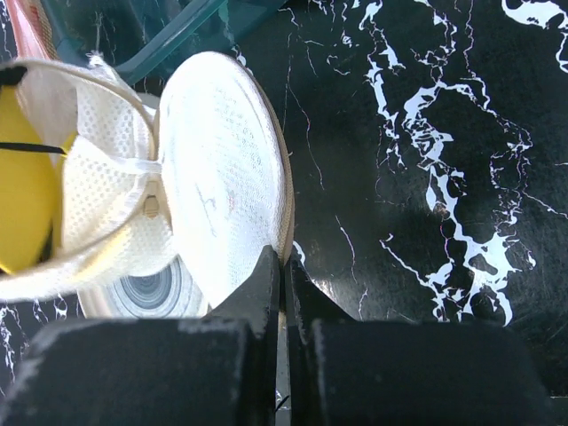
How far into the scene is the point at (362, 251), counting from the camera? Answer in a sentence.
From the lens, the point at (362, 251) is about 264 mm away.
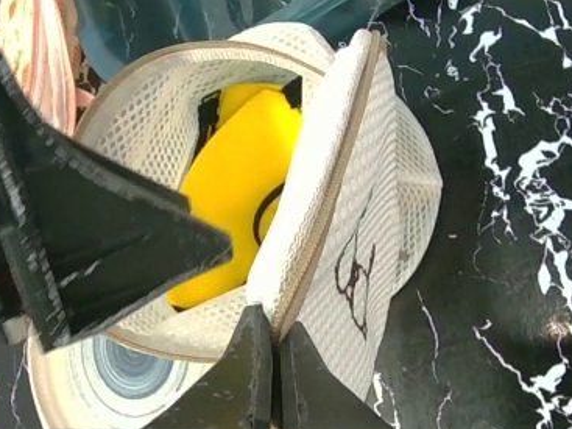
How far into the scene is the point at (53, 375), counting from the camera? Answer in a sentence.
From the lens, the point at (53, 375) is about 457 mm away.
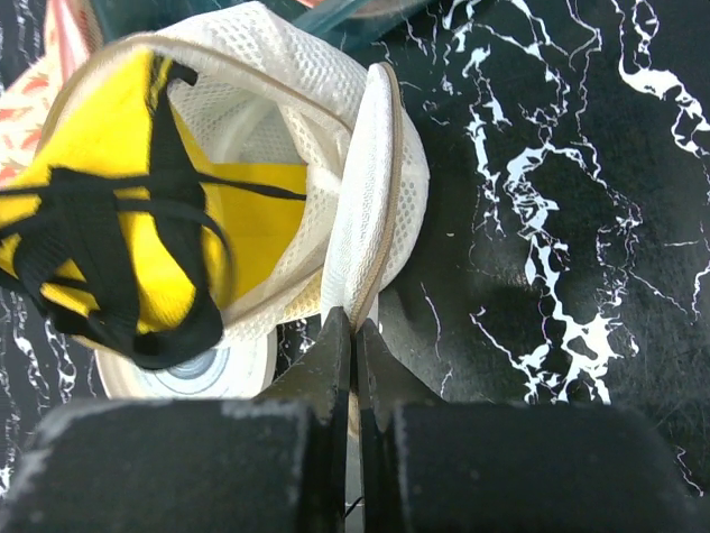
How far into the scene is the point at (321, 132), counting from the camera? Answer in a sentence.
From the lens, the point at (321, 132) is about 213 mm away.
